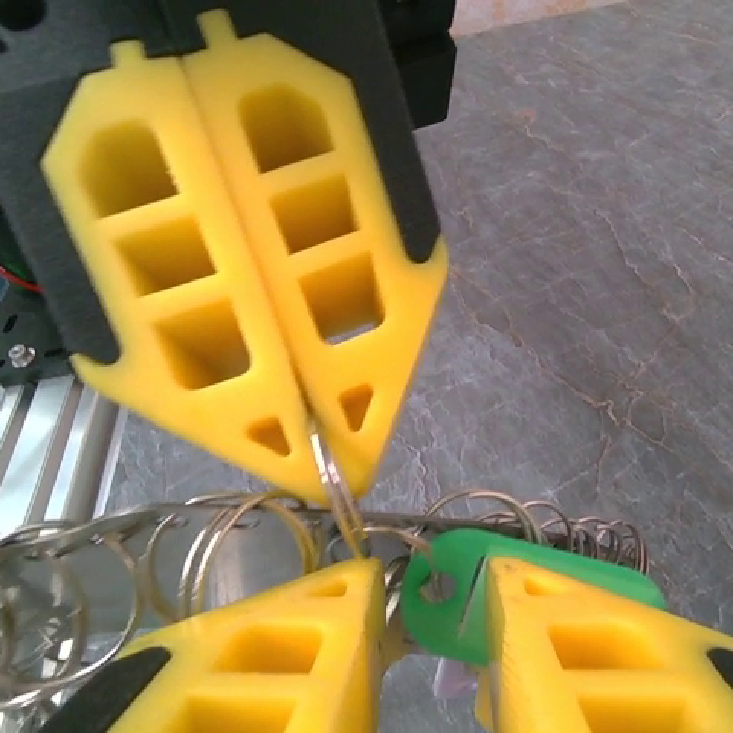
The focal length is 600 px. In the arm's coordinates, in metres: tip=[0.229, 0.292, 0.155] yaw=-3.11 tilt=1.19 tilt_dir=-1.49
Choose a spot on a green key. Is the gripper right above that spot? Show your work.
Green key: at (445, 610)
Where the gripper would land: (438, 587)
Gap right in the picture ~ 0.001 m
Gap up in the picture ~ -0.002 m
Picture right, in the arm's axes = (cos(yaw), sin(yaw)) = (cos(-3.11), sin(-3.11)) = (-1.000, -0.032)
Picture up, in the arm's axes = (-sin(yaw), cos(yaw)) = (0.032, -1.000)
Move = gap right * picture right + gap up * picture up = 0.001 * (-1.000, -0.032) + (-0.002) * (0.032, -1.000) = (-0.001, 0.002) m
Target = tip + move = (0.229, 0.292) + (-0.001, 0.002) = (0.228, 0.294) m
Length of the move = sqrt((-0.001)**2 + 0.002**2) = 0.002 m
Lined up (within 0.02 m)? 0.002 < 0.02, so yes
